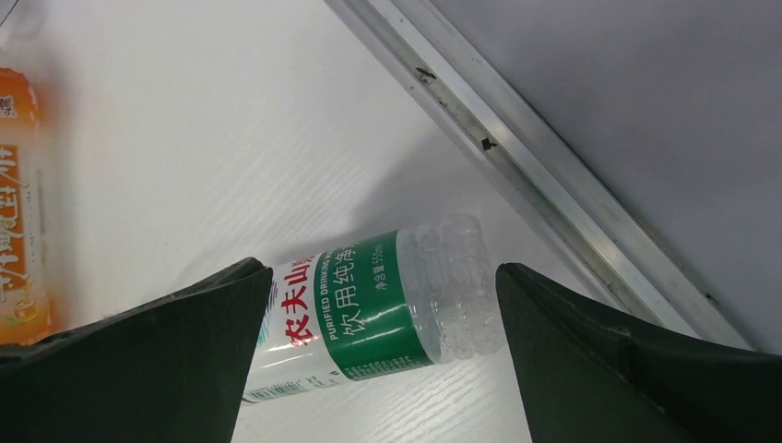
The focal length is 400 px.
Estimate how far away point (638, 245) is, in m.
0.204
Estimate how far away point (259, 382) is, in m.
0.174
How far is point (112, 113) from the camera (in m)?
0.245
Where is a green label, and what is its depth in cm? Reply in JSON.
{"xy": [373, 345], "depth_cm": 15.9}
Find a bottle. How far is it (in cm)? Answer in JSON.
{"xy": [384, 308], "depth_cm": 15.6}
